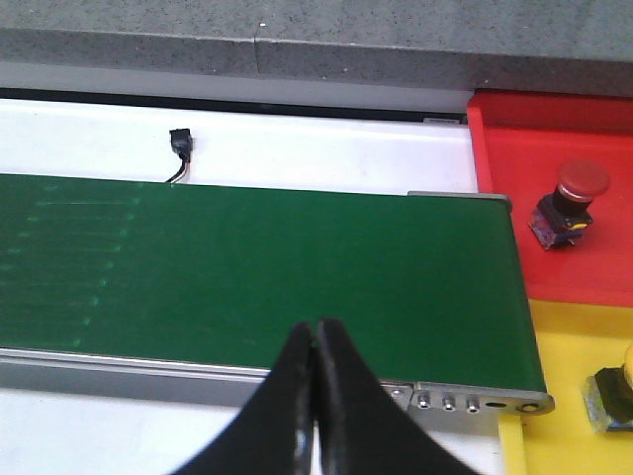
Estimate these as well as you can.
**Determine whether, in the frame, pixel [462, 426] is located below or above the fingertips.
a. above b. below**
b. below

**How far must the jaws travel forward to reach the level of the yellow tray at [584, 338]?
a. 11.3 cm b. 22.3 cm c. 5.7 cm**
b. 22.3 cm

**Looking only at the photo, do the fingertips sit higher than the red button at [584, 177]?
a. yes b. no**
b. no

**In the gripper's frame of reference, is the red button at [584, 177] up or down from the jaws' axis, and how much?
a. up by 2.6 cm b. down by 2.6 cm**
b. down by 2.6 cm

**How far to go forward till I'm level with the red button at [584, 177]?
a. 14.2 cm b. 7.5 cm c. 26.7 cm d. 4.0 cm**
c. 26.7 cm

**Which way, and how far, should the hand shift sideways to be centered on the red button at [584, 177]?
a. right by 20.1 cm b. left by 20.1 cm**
a. right by 20.1 cm

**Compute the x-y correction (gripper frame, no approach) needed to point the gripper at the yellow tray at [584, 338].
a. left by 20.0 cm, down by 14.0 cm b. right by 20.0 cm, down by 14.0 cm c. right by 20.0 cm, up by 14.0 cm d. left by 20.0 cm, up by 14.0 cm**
b. right by 20.0 cm, down by 14.0 cm

